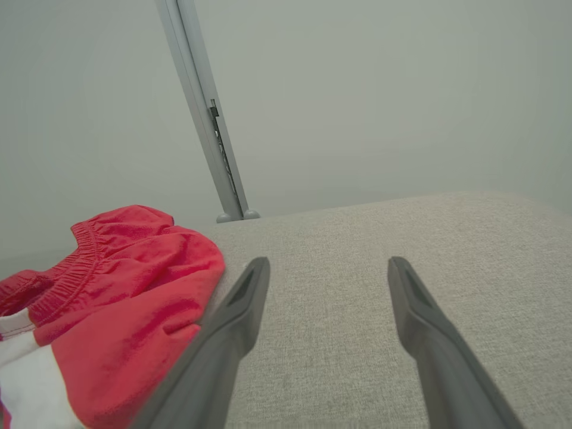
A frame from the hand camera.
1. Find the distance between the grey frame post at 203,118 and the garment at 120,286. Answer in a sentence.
That's roughly 526 millimeters.
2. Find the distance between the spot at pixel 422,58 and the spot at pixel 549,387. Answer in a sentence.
That's roughly 636 millimeters.
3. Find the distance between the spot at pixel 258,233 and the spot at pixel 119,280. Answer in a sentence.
That's roughly 161 millimeters.
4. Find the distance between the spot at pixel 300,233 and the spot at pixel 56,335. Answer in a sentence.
That's roughly 232 millimeters.
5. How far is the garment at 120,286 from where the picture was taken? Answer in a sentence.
The camera is 234 millimeters from the garment at 120,286.
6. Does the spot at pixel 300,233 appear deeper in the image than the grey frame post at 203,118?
No.
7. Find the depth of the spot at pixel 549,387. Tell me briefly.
Depth: 138 millimeters.
